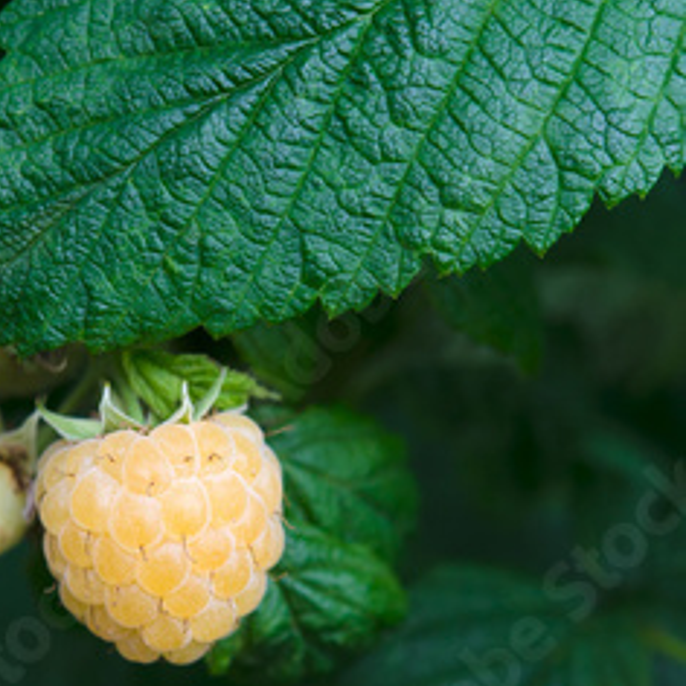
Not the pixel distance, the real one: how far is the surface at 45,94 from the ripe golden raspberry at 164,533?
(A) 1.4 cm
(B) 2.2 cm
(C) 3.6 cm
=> (C)
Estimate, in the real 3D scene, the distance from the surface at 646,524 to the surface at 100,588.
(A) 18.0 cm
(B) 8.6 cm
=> (B)
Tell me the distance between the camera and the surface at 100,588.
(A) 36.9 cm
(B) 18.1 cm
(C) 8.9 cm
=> (B)
